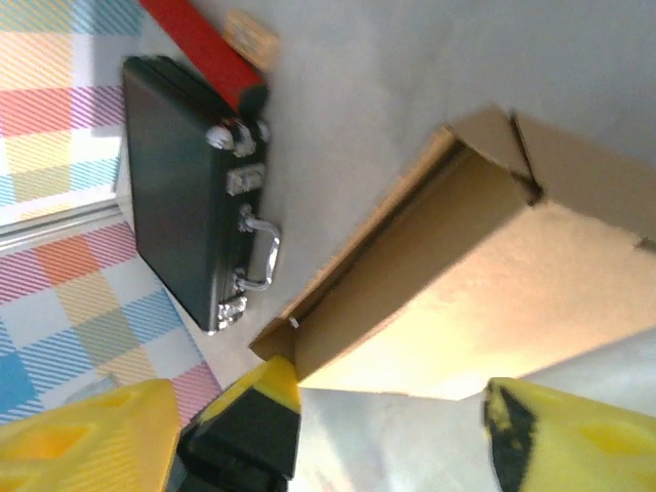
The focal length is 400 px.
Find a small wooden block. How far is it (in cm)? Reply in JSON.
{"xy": [251, 40], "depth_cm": 35.7}
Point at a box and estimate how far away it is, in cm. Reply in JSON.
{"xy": [504, 261], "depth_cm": 14.4}
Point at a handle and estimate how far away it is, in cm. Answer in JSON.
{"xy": [249, 224], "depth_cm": 43.3}
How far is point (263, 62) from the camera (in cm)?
35.9
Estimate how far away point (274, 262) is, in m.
0.473
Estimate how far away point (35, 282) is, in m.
0.738
